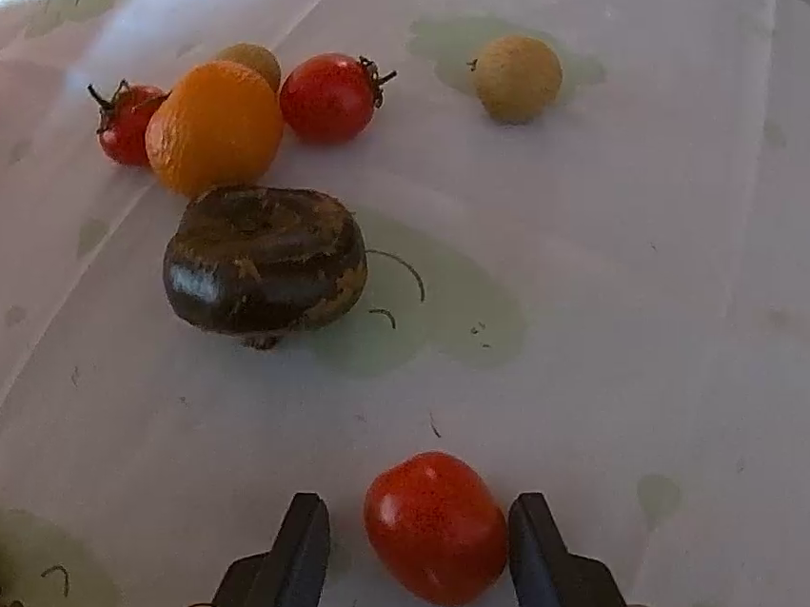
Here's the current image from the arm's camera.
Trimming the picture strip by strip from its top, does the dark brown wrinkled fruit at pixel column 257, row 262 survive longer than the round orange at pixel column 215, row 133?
Yes

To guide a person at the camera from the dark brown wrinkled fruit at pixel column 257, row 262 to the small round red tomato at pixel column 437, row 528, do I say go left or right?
Right

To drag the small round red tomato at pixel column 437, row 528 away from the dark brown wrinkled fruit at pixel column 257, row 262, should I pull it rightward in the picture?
Yes

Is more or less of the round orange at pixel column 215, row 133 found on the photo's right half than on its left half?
Less

